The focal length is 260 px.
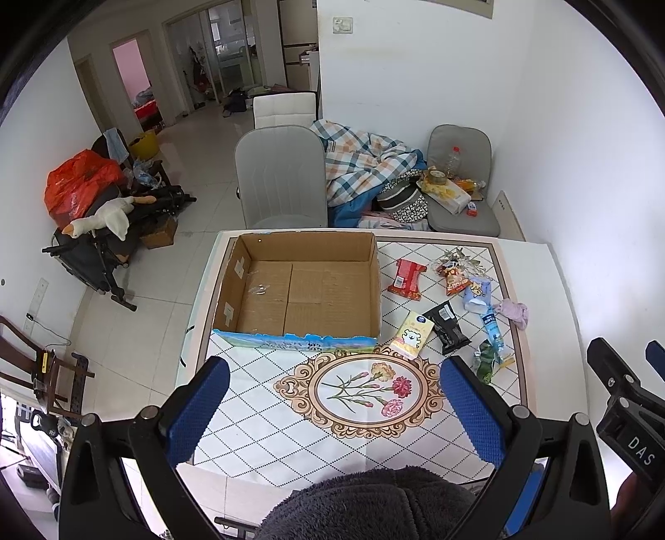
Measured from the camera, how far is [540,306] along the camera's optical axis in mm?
564

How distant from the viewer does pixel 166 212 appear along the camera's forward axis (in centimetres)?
160.9

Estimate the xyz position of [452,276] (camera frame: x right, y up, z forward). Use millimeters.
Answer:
(298, 17, 595)

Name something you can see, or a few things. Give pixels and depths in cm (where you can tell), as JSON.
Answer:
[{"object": "red pack", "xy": [406, 277], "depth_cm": 61.5}, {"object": "lilac cloth", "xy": [515, 312], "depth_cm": 52.5}, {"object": "plaid blanket", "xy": [362, 162], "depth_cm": 100.9}, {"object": "plush goose", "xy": [100, 216]}, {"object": "yellow tissue pack", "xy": [412, 339], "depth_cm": 54.7}, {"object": "patterned table", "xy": [353, 436], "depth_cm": 44.8}]

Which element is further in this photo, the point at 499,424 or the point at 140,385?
the point at 140,385

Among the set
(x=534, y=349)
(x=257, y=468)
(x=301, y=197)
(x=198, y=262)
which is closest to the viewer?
(x=257, y=468)

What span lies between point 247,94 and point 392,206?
3173 mm

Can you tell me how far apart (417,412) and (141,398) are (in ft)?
5.074

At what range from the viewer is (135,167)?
5.122ft

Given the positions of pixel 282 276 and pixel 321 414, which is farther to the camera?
pixel 282 276

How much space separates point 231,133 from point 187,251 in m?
1.814

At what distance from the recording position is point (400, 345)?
0.540m

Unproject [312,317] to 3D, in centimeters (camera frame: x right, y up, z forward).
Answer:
(-4.9, -7.8, 58.1)

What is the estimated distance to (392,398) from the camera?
0.487m

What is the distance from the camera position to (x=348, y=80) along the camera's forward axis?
29.02 inches

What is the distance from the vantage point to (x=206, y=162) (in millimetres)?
2217

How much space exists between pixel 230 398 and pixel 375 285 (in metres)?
0.406

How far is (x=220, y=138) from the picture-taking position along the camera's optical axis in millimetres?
2482
